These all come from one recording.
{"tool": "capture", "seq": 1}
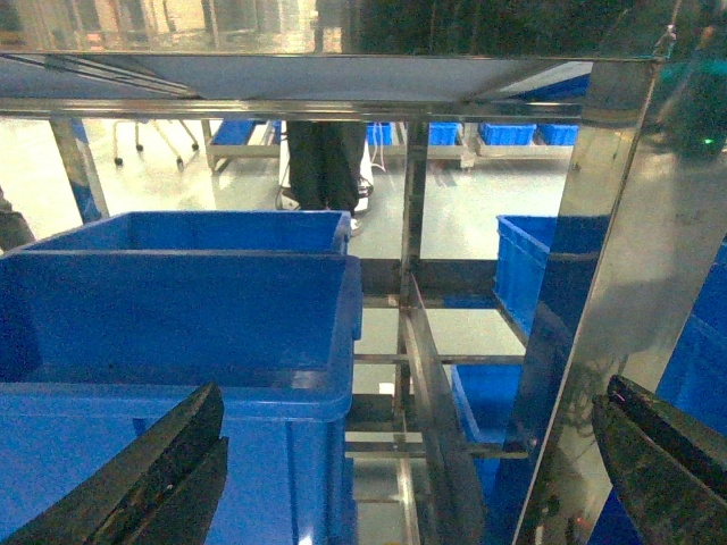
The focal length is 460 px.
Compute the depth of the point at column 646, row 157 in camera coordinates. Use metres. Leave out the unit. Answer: 0.130
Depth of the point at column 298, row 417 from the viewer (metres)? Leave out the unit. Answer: 0.280
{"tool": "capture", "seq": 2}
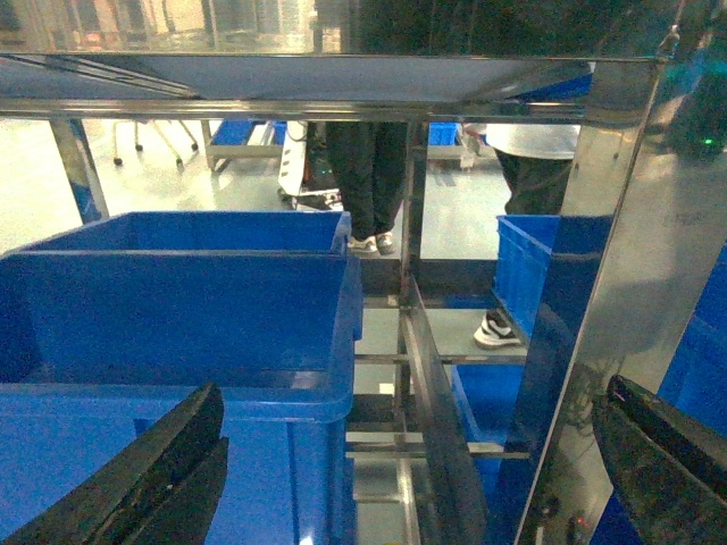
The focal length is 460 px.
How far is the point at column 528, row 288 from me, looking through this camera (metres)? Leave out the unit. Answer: 0.768
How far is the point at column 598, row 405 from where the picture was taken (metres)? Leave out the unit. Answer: 0.103
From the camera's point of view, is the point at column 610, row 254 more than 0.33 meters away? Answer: Nope.
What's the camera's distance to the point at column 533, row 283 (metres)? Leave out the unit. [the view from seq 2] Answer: 0.751
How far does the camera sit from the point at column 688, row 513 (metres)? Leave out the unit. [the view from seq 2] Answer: 0.076
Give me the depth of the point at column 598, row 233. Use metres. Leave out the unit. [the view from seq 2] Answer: 0.153
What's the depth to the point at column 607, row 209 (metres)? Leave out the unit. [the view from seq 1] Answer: 0.145
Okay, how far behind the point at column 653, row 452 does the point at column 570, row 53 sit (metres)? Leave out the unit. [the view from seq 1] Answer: 0.051
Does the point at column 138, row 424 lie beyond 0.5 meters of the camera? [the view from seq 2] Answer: Nope.
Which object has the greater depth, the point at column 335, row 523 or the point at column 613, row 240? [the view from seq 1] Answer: point at column 335, row 523
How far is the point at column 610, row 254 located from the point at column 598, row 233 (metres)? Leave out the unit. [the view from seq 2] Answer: 0.008
